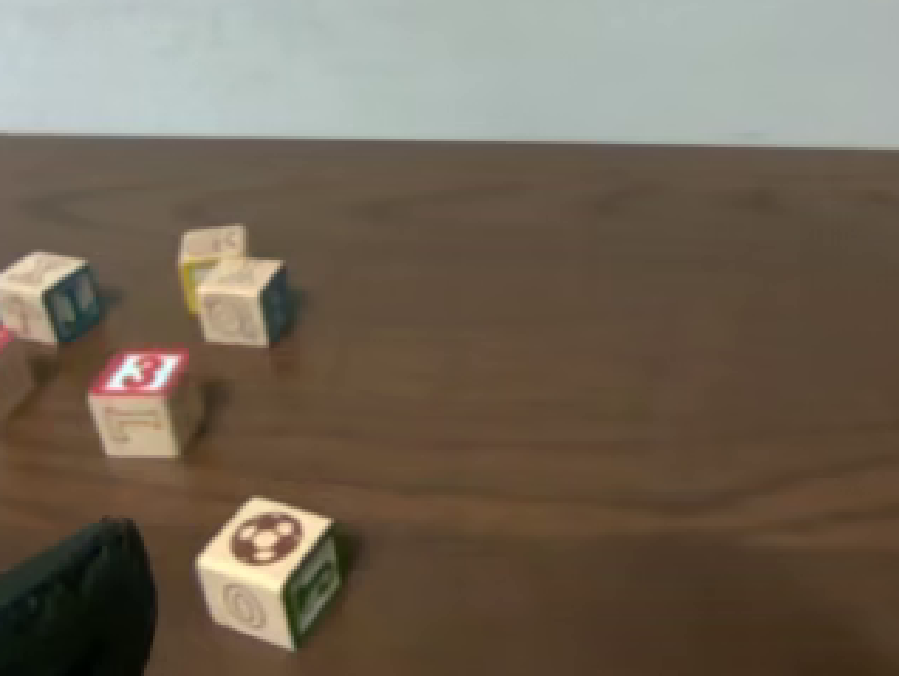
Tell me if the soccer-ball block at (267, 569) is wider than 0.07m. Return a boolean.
False

